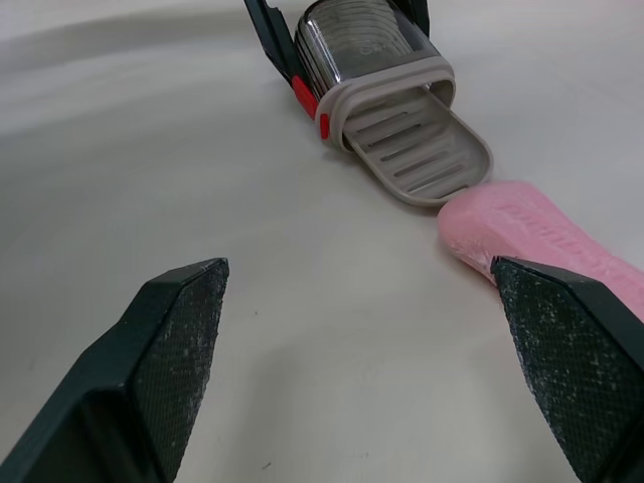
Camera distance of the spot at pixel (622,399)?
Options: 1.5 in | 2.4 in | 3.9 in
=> 2.4 in
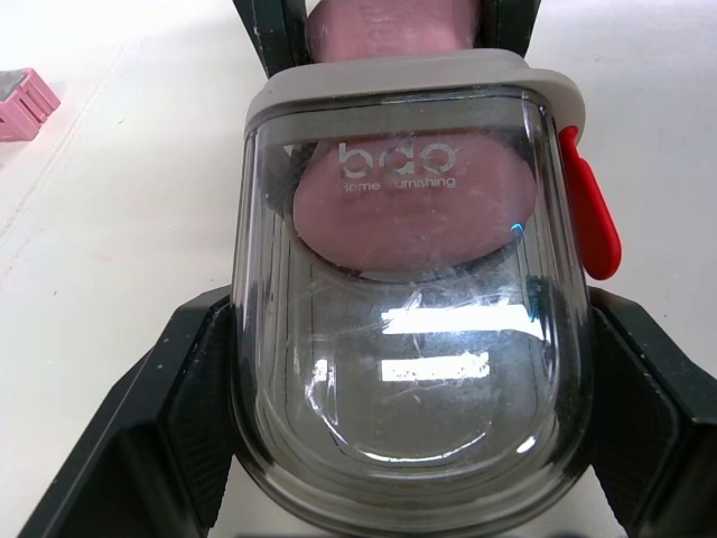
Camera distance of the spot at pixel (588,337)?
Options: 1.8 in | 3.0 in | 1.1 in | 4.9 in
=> 3.0 in
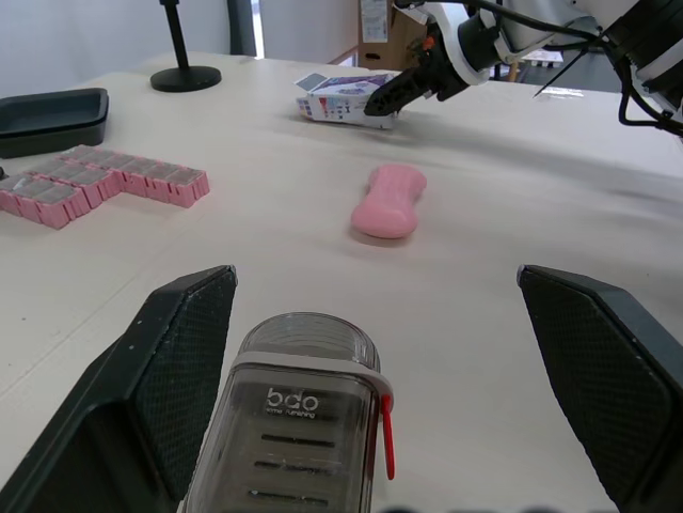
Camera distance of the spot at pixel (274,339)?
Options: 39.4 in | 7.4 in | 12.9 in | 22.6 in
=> 7.4 in
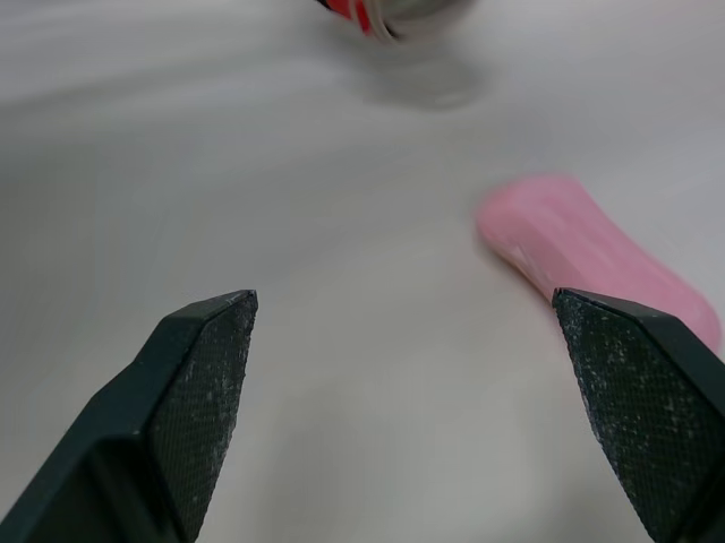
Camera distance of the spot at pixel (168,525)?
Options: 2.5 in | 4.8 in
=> 2.5 in
